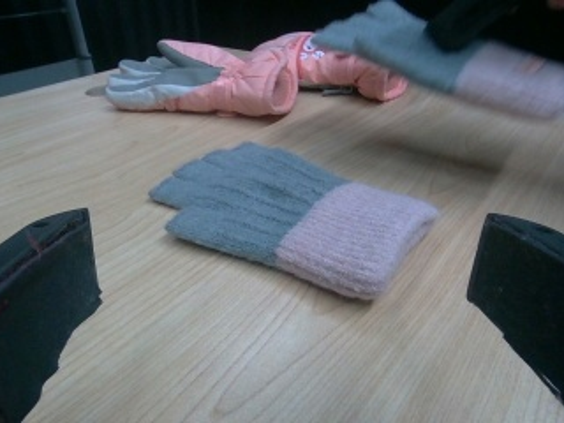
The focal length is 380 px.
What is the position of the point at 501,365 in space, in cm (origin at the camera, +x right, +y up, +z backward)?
(8.2, -5.8, -15.1)

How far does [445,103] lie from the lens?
1.296 ft

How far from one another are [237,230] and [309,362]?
7.8 cm

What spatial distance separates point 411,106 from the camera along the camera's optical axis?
0.39m

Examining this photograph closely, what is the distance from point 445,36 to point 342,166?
10.1cm

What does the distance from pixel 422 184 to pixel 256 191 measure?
11.2 cm

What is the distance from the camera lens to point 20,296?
0.205 feet

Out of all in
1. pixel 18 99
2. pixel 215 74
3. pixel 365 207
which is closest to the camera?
pixel 365 207

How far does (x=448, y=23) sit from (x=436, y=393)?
20.7 cm

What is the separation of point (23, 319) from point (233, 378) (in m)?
0.09

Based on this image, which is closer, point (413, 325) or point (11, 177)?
point (413, 325)

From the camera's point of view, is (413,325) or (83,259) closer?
(83,259)

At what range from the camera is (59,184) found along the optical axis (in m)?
0.26

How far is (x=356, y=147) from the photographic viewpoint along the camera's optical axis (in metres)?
0.31

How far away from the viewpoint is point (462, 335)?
0.16 meters

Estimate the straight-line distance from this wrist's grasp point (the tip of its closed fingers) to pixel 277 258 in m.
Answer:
0.07

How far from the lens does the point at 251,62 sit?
0.36 metres

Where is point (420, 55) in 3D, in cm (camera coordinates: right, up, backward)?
(8.5, 9.7, -24.5)

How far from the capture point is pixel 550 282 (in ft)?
0.24

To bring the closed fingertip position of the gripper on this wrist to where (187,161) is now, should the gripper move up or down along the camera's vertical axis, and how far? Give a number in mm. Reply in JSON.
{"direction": "up", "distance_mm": 46}

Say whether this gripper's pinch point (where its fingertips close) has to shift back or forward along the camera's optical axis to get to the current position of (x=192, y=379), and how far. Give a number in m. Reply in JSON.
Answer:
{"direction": "forward", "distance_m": 0.026}

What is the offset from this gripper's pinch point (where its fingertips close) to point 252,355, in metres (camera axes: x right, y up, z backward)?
(-0.011, -0.049, -0.036)

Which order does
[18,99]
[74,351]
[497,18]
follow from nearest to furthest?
[74,351] < [497,18] < [18,99]

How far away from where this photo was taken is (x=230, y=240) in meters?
0.19

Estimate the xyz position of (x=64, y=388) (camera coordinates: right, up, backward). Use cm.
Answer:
(-8.1, -6.6, -13.4)

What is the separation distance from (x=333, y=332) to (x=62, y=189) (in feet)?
0.68

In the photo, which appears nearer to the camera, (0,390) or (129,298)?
(0,390)
